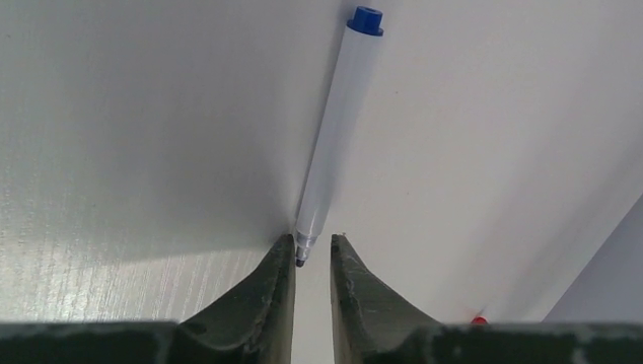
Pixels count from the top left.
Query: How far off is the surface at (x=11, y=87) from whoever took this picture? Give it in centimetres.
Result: 7.4
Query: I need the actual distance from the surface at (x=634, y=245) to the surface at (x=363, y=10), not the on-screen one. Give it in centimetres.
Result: 63.5
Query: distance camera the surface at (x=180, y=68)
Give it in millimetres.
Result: 90
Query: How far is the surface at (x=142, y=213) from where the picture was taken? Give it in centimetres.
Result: 10.5
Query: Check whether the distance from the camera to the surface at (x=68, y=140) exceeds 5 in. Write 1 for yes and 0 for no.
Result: 0
